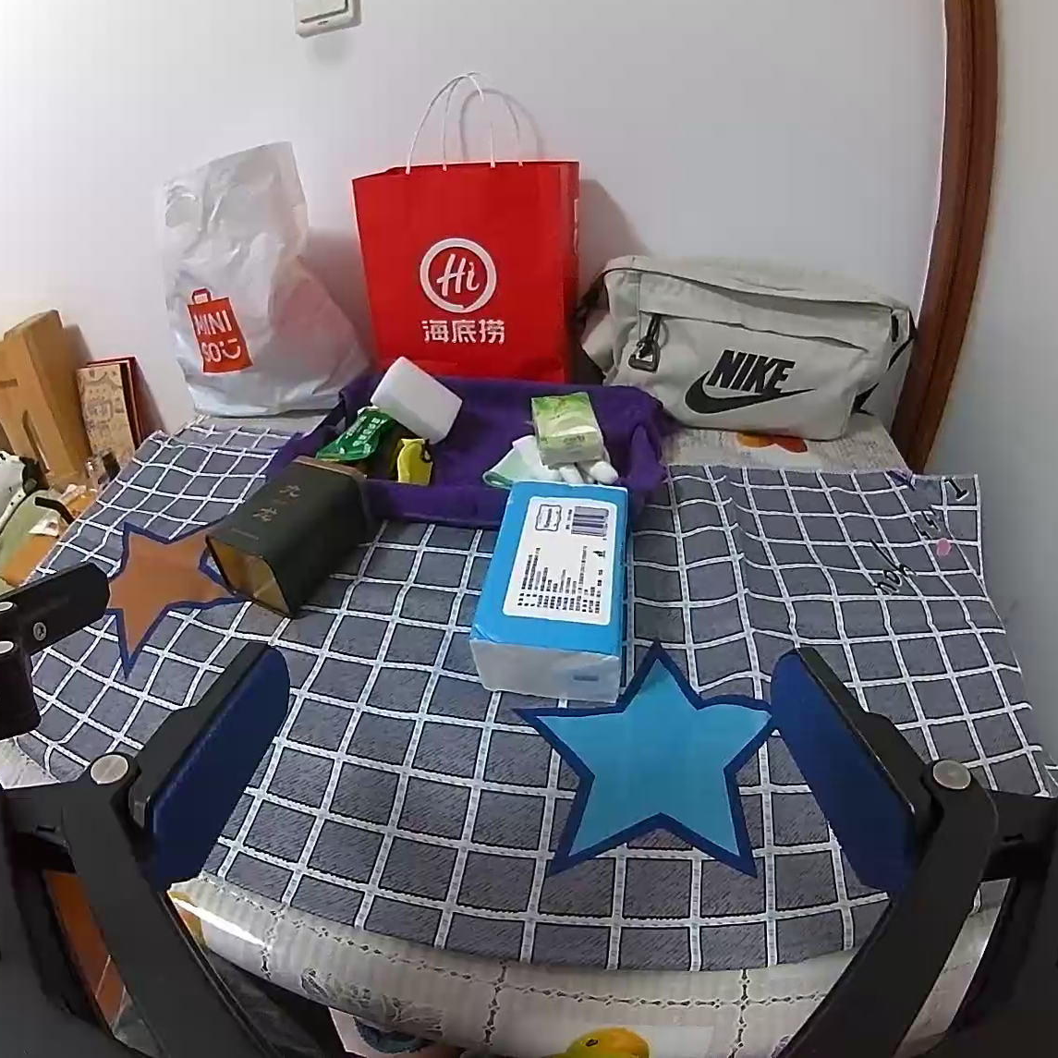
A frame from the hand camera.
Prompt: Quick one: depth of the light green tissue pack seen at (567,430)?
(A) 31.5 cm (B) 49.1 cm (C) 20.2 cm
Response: B

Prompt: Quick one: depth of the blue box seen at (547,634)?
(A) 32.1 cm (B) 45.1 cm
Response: A

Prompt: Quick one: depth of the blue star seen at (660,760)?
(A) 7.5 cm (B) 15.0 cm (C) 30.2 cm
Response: C

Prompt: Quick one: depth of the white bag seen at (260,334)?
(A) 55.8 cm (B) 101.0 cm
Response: A

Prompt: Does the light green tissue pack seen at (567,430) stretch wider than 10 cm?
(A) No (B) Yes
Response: A

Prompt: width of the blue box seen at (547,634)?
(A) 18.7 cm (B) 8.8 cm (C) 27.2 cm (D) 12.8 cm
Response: B

